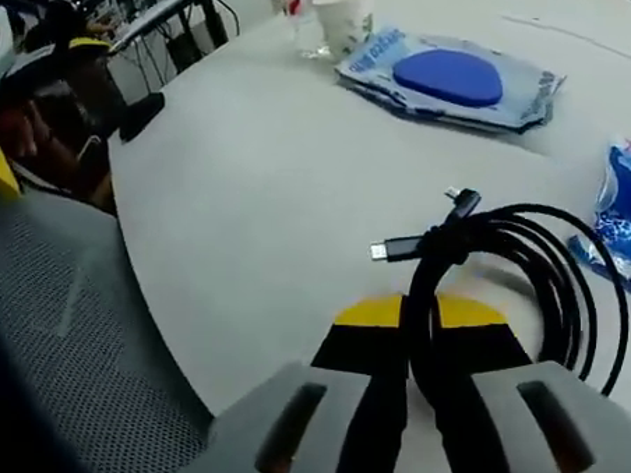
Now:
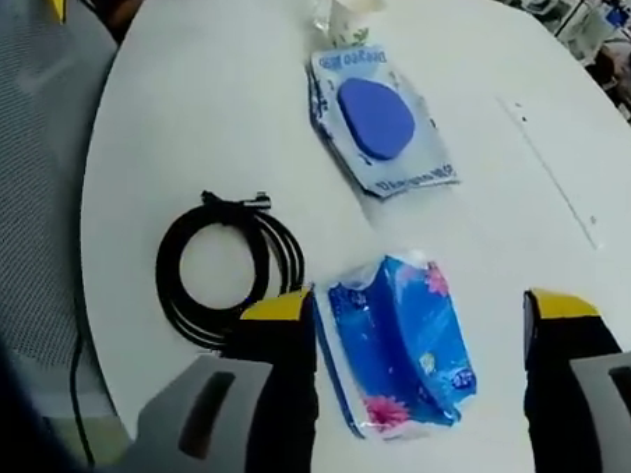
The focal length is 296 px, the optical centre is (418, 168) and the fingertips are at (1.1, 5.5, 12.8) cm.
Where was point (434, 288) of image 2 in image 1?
out of view
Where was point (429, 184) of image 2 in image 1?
[554, 91]
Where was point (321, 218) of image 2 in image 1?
[509, 181]
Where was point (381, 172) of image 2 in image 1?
[511, 107]
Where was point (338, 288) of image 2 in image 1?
[595, 217]
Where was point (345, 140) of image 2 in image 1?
[451, 107]
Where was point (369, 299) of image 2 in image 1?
[620, 206]
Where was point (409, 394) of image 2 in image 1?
out of view
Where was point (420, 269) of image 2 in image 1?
[626, 148]
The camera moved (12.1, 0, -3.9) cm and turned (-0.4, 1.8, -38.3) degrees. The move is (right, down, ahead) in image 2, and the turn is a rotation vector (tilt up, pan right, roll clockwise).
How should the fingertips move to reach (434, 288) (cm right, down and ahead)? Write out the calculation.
In image 1: out of view, so can't triangulate
Depth by eye ~ 21.8 cm
Right of the camera ~ 1.2 cm
Down from the camera ~ 9.4 cm
Offset = (right, down, depth) - fingertips = (1.2, 9.4, 21.8) - (1.1, 5.5, 12.8) = (0.1, 3.9, 9.0) cm
Between the fingers? no
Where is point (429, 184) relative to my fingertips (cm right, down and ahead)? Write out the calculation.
In image 1: (554, 91)
Lens distortion: too large to triangulate
Depth by eye ~ 28.1 cm
Right of the camera = (x - centre x) * depth / focal length = (429 - 418) * 28.1 / 296 = 1.0 cm
Down from the camera = (y - centre y) * depth / focal length = (184 - 168) * 28.1 / 296 = 1.5 cm
Offset = (right, down, depth) - fingertips = (1.0, 1.5, 28.1) - (1.1, 5.5, 12.8) = (-0.1, -4.0, 15.3) cm
Between the fingers? no
